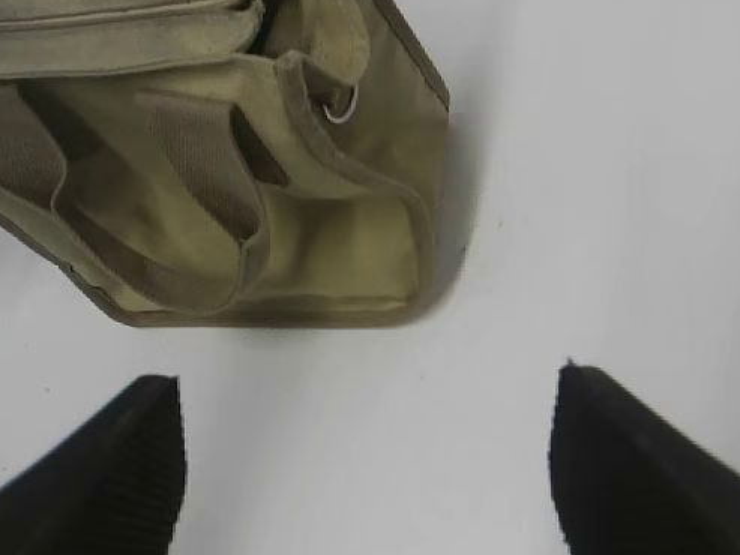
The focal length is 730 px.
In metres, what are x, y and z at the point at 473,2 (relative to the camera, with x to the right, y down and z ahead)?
(0.071, -0.188, 0.504)

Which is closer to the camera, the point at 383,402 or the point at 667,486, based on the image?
the point at 667,486

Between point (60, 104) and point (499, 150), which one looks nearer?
point (60, 104)

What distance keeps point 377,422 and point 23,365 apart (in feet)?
0.95

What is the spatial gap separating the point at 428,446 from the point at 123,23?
257mm

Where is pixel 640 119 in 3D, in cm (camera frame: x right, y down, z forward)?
(15.4, -9.0, 42.1)

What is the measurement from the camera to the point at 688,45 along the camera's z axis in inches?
16.78

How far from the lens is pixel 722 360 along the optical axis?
354 mm

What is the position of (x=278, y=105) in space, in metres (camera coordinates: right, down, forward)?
(-0.037, -0.070, 0.300)

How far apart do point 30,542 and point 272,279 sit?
1.055ft

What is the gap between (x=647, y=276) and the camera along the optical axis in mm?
384

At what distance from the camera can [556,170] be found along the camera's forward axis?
16.91 inches

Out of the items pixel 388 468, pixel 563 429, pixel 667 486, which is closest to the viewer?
pixel 667 486

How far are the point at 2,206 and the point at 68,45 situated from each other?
12.5 centimetres

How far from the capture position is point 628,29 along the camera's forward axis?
1.466ft

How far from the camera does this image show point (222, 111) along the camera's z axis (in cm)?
30.8

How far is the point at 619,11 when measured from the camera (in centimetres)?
45.4

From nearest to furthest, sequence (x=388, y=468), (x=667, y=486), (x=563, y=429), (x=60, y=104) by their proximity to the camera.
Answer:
(x=667, y=486) → (x=563, y=429) → (x=60, y=104) → (x=388, y=468)

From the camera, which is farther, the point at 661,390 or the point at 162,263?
the point at 162,263

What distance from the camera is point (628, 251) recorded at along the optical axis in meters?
0.39

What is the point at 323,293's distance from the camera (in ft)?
1.33

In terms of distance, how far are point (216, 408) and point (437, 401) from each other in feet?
0.48

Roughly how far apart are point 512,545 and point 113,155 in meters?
0.28
